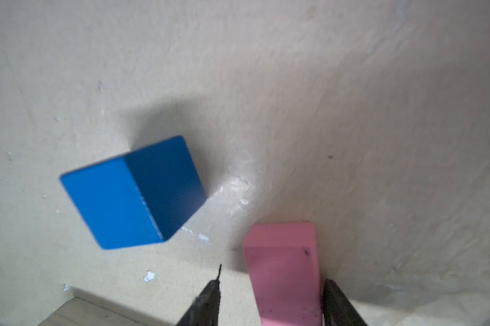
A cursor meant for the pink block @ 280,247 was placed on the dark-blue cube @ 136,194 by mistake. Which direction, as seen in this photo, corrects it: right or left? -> Right
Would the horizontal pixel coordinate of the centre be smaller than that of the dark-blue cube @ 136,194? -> No
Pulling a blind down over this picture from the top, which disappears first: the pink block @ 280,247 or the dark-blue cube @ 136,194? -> The dark-blue cube
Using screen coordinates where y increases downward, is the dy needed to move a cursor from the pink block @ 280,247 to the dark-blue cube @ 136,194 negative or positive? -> Negative
